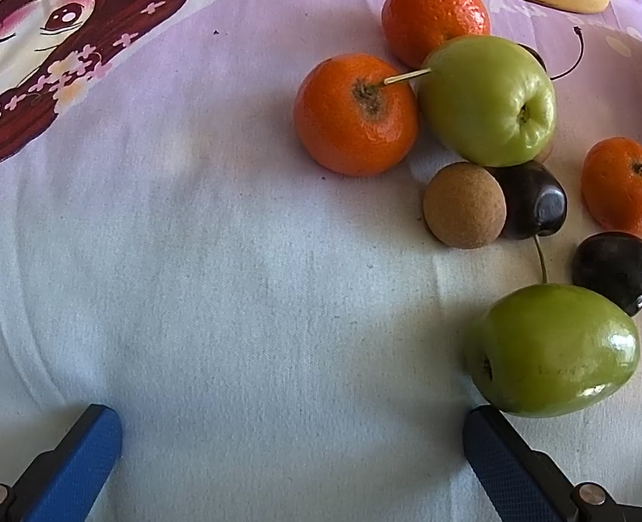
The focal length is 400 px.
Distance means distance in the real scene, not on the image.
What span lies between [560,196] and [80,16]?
210 mm

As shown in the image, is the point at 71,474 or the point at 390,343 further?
the point at 390,343

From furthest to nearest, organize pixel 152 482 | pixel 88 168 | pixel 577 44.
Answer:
pixel 577 44 → pixel 88 168 → pixel 152 482

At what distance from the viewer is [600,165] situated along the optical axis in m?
0.114

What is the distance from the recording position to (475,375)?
95mm

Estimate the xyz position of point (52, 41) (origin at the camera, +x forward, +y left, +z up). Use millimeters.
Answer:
(133, 119, 104)

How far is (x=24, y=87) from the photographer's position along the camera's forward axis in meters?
0.125

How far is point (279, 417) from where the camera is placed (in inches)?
3.74

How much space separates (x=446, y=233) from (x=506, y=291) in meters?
0.027

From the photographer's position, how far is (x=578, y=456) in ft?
0.310

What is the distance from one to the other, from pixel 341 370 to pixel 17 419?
9.6 centimetres

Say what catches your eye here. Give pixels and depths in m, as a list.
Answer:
- brown longan (464, 205): 0.102 m

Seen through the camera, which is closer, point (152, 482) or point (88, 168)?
point (152, 482)

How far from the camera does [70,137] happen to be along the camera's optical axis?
4.60 inches

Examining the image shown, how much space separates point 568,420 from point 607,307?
37mm

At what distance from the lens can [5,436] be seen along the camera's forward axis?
0.274 feet

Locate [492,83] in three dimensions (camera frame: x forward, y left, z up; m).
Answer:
(0.085, -0.042, 0.043)

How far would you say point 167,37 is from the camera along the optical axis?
13.3cm
